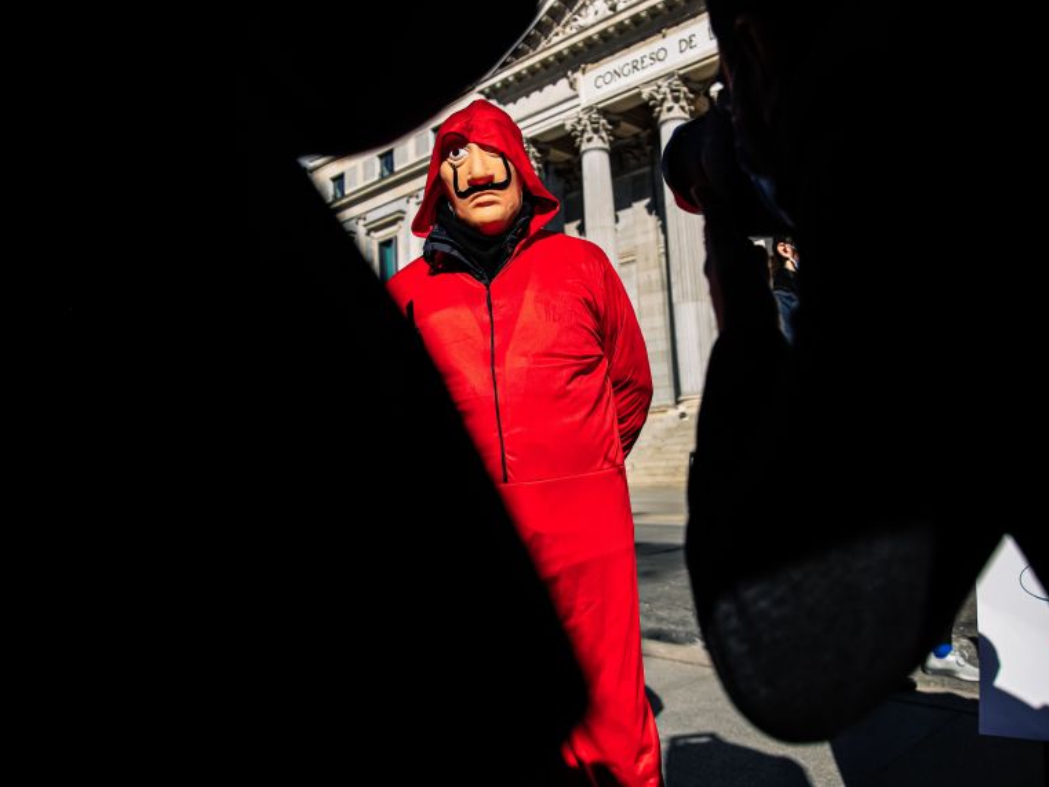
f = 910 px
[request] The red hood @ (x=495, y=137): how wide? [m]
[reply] 0.26 m
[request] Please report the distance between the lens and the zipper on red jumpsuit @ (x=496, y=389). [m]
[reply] 1.97 m
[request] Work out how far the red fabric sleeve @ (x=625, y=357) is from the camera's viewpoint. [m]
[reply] 2.25 m
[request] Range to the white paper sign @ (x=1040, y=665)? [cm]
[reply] 212 cm
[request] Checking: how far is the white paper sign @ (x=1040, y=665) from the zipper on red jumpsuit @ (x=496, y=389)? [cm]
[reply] 142 cm
